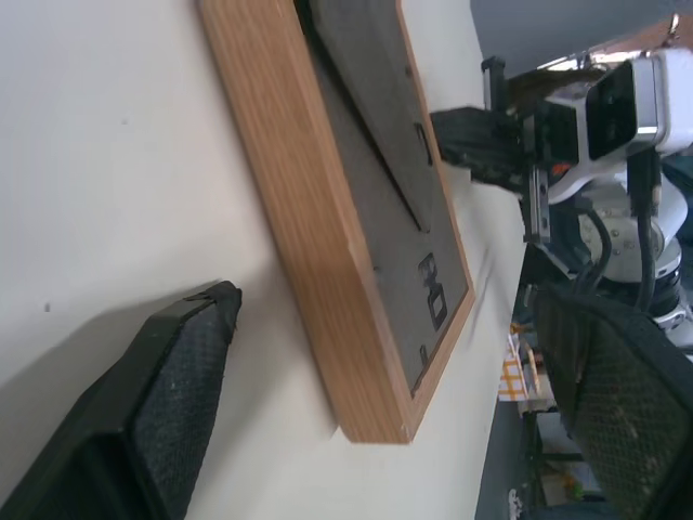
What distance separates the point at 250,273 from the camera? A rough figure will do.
Roughly 11 centimetres
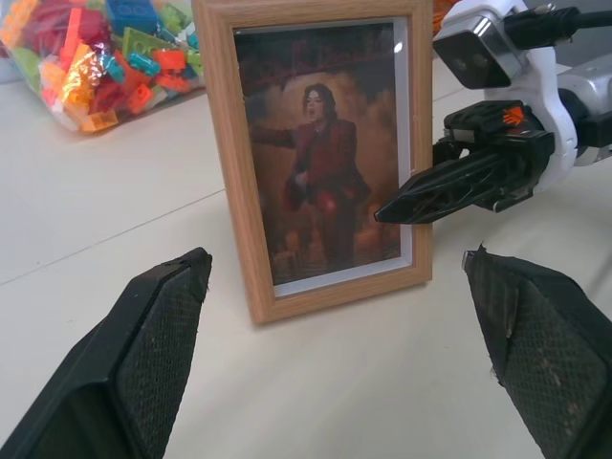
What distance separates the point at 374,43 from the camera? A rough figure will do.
Roughly 18 centimetres
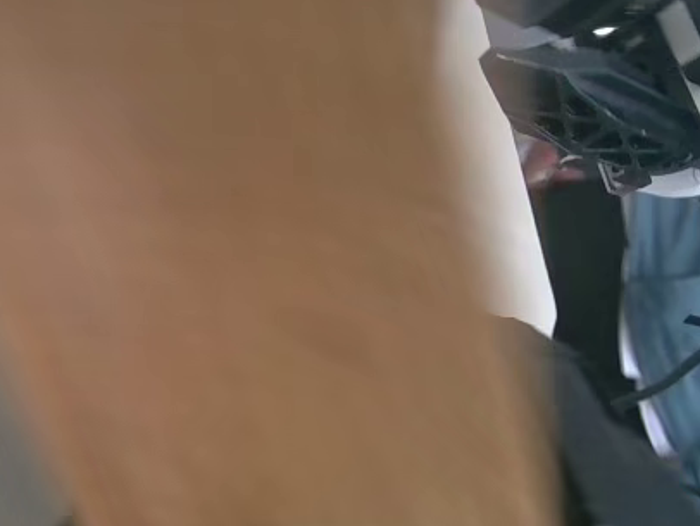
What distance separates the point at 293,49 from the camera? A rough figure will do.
Roughly 6 centimetres
